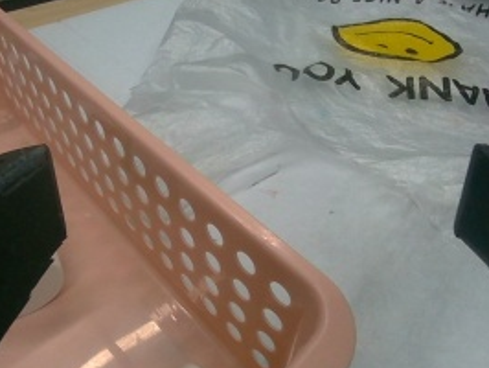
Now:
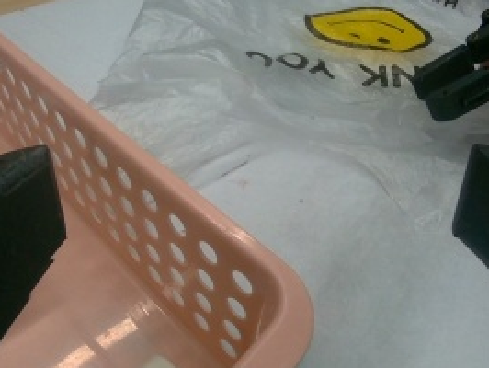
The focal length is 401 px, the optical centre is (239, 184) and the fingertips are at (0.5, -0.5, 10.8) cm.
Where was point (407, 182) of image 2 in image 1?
[438, 196]
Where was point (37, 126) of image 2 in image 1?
[75, 133]
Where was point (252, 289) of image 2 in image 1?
[290, 301]
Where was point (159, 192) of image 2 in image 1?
[196, 201]
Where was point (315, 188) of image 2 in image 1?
[345, 200]
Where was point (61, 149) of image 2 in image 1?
[98, 157]
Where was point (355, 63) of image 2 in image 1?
[382, 74]
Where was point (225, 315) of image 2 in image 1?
[259, 326]
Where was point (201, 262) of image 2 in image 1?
[237, 271]
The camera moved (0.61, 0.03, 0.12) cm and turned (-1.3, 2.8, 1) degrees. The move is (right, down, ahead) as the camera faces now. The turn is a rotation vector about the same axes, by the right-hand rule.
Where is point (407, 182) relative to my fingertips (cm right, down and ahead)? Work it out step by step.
Match in image 1: (438, 196)
Lens distortion: small
Corrected for the turn = (438, 196) rotated by (1.3, -2.8, -1) degrees = (414, 184)
Disparity in x = 414 - 407 = 7 px, too small to triangulate
Depth ≈ 25.4 cm
Right of the camera = (x - centre x) * depth / focal length = (407 - 239) * 25.4 / 401 = 10.6 cm
Down from the camera = (y - centre y) * depth / focal length = (182 - 184) * 25.4 / 401 = -0.1 cm
From the fingertips = (right, down, depth) - fingertips = (10.6, -0.1, 25.4) - (0.5, -0.5, 10.8) = (10.1, 0.4, 14.6) cm
Between the fingers? no
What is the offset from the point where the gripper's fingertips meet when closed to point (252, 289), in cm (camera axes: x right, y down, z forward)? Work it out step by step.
Match in image 1: (290, 301)
Lens distortion: small
Corrected for the turn = (290, 301) rotated by (1.3, -2.8, -1) degrees = (272, 290)
Disparity in x = 272 - 252 = 20 px
Pixels from centre = 272 - 239 = 33 px
Depth = (focal length * move right - pixels from centre * move ahead) / disparity = (401 * 0.61 - 33 * 0.12) / 20 = (244.61 - 3.96) / 20 = 240.65 / 20 = 12.0 cm
Right of the camera = (x - centre x) * depth / focal length = (252 - 239) * 12.0 / 401 = 0.4 cm
Down from the camera = (y - centre y) * depth / focal length = (289 - 184) * 12.0 / 401 = 3.1 cm
From the fingertips = (right, down, depth) - fingertips = (0.4, 3.1, 12.0) - (0.5, -0.5, 10.8) = (-0.1, 3.6, 1.2) cm
Between the fingers? no
